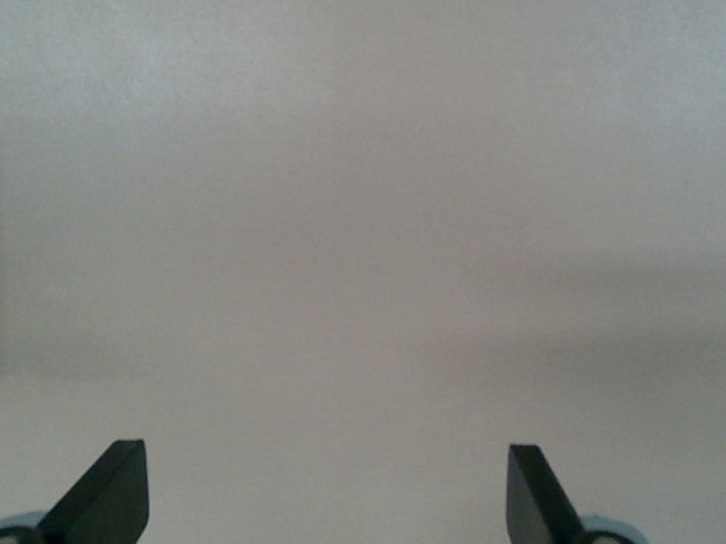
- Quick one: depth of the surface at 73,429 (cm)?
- 62.1 centimetres.
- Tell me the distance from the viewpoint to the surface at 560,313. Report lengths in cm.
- 58.3 centimetres.
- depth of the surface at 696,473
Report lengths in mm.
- 614 millimetres.
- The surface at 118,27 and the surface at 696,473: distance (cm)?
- 69.7 centimetres.
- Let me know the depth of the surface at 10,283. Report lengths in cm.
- 59.0 centimetres.
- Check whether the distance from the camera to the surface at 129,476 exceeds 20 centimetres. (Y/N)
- N.
